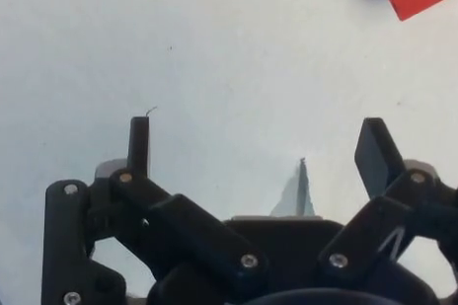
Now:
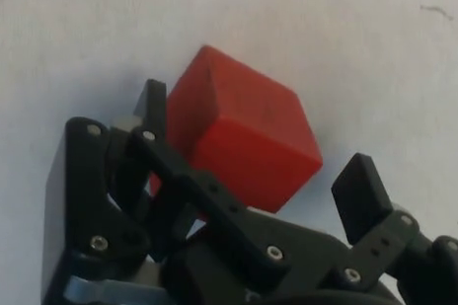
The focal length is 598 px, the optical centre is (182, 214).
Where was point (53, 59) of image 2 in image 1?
out of view
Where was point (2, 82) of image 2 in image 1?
out of view
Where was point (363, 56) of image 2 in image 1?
out of view
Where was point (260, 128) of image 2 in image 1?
out of view
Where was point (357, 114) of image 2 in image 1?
out of view
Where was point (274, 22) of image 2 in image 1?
out of view
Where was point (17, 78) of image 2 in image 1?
out of view
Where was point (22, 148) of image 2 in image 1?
out of view
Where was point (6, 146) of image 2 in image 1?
out of view
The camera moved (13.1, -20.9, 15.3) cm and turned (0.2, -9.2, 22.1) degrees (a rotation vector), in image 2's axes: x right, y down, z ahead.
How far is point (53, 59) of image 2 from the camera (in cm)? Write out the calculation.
In image 1: out of view, so can't triangulate
Estimated depth ≈ 24.2 cm
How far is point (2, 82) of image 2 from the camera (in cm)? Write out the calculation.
In image 1: out of view, so can't triangulate
Estimated depth ≈ 24.7 cm
